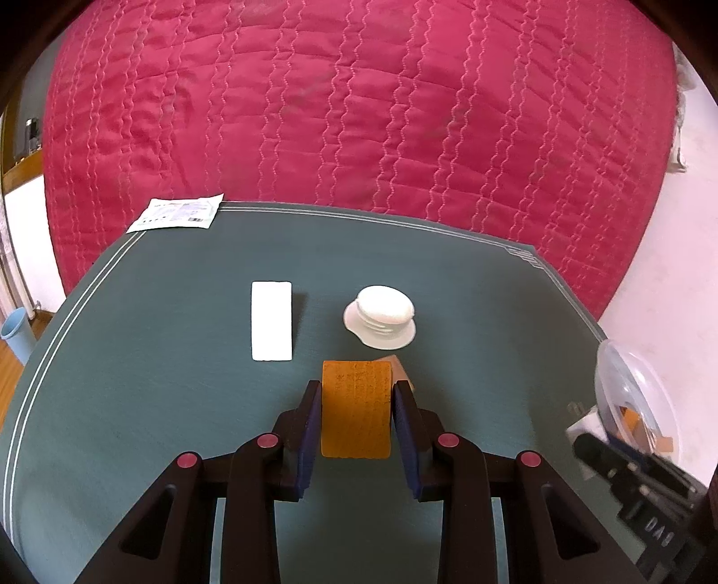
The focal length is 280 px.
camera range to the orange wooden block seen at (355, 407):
11.2cm
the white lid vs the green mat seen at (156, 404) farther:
The white lid
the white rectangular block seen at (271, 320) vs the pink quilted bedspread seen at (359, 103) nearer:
The white rectangular block
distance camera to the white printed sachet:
34.1cm
